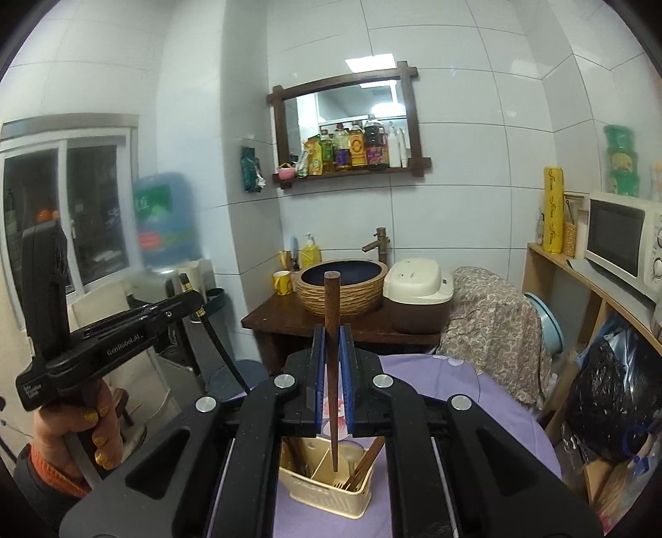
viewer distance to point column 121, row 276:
90 cm
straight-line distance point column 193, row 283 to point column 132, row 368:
61 cm
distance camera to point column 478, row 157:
94 cm
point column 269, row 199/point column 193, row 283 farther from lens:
point column 269, row 199
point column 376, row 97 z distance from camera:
100 cm
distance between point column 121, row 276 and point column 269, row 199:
85 cm
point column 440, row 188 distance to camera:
104 cm
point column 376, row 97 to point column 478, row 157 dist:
55 cm
